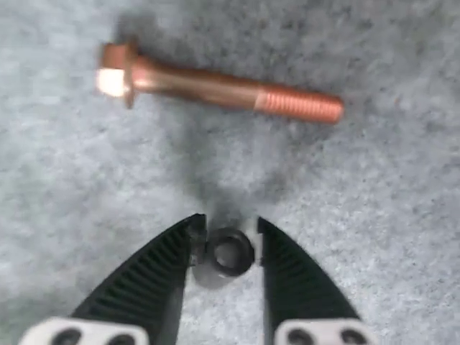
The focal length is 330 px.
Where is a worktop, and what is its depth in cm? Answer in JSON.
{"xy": [402, 215], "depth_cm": 13.7}
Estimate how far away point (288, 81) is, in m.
0.105
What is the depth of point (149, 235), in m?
0.135
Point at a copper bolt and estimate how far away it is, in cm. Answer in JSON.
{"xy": [215, 85], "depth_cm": 9.6}
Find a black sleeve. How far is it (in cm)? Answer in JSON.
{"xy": [231, 252], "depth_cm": 11.3}
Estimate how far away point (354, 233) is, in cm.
14.1
